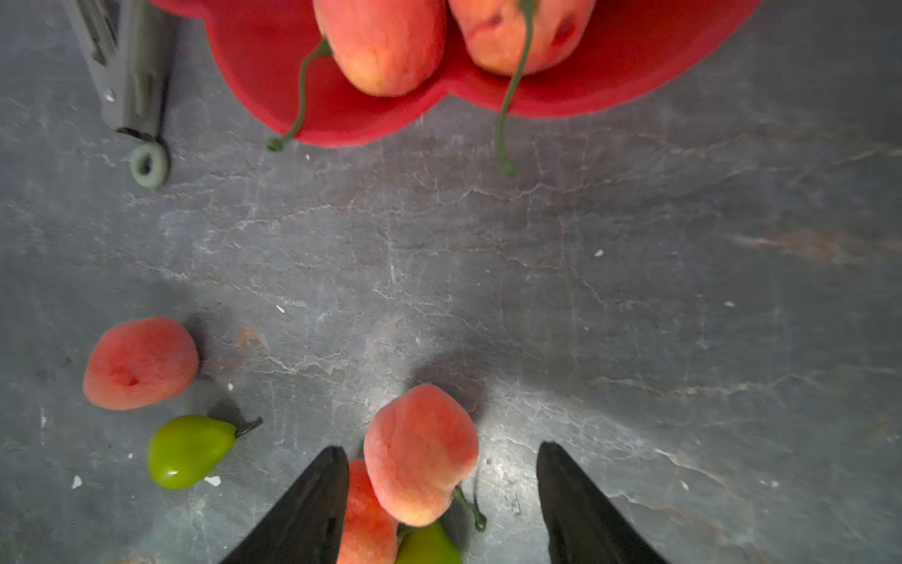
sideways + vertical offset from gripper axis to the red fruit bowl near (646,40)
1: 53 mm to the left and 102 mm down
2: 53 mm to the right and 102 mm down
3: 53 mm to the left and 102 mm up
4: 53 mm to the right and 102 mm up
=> 4: 53 mm to the right and 102 mm up
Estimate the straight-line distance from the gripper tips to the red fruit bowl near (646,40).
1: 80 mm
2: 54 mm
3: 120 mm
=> 3: 120 mm
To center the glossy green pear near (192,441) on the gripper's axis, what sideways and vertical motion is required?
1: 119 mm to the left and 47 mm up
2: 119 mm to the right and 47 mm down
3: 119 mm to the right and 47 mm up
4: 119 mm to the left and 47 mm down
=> 4: 119 mm to the left and 47 mm down
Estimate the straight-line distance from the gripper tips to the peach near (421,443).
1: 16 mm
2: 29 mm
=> 1: 16 mm
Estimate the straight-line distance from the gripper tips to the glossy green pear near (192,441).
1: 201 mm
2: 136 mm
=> 2: 136 mm
